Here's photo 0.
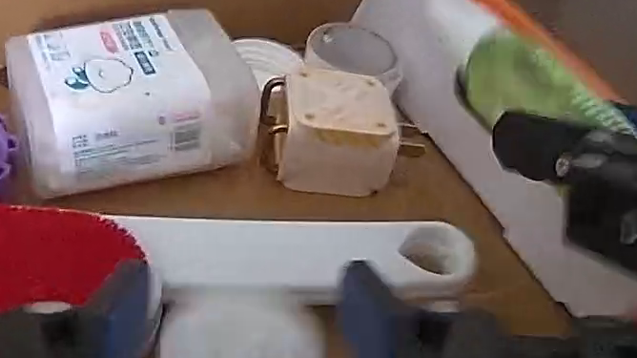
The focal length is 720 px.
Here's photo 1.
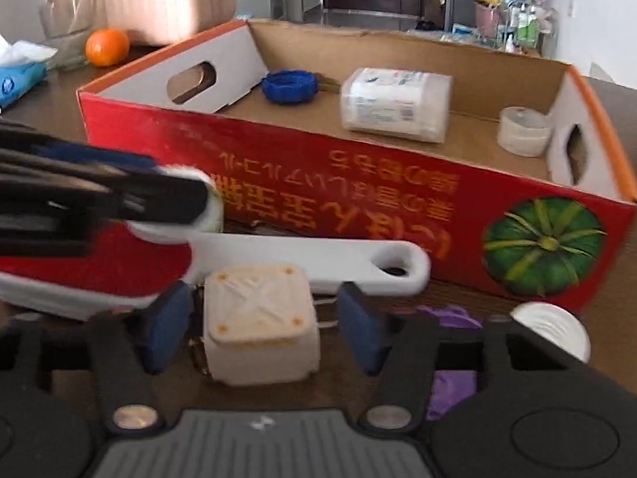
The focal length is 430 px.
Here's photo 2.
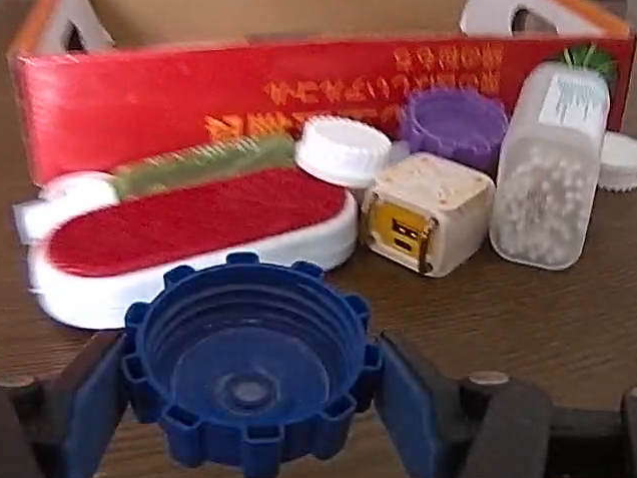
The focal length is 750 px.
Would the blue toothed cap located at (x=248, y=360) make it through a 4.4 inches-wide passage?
yes

